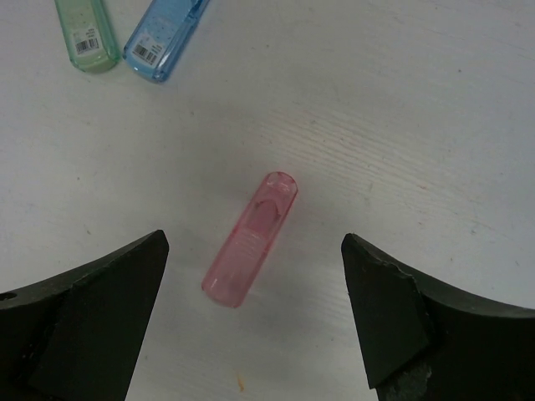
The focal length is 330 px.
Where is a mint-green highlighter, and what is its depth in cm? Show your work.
Location: (92, 46)
Edge pixels: (65, 39), (109, 27)
Size in the image = sqrt((109 - 65)^2 + (39 - 27)^2) = 46 px
Real size: about 2.6 cm
Depth = focal length * real size / size in the image = 330 * 2.6 / 46 = 18.7 cm
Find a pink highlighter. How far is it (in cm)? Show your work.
Location: (227, 281)
Edge pixels: (216, 302), (284, 174)
Size in the image = sqrt((284 - 216)^2 + (302 - 174)^2) = 145 px
Real size: about 8.5 cm
Depth = focal length * real size / size in the image = 330 * 8.5 / 145 = 19.3 cm
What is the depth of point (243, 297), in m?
0.196
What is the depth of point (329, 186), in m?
0.194
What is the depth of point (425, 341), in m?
0.073
